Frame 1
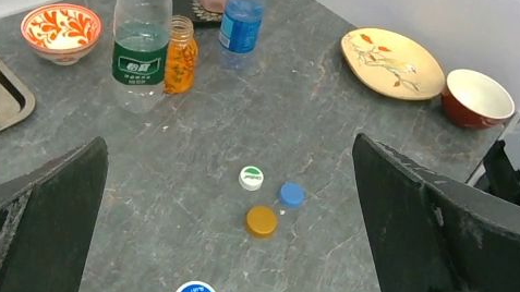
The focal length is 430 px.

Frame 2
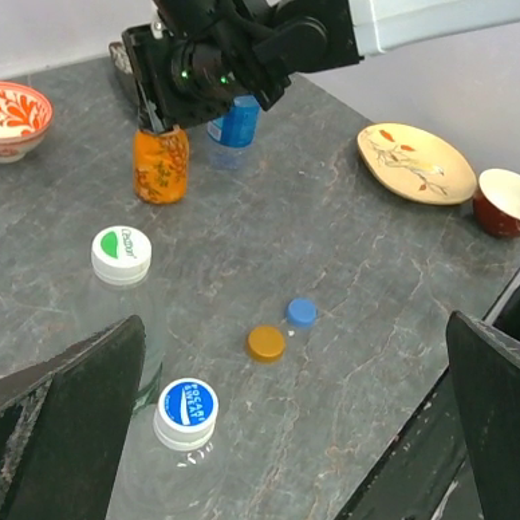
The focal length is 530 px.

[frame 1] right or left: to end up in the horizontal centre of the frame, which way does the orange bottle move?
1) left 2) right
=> 2) right
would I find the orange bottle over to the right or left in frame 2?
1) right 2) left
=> 2) left
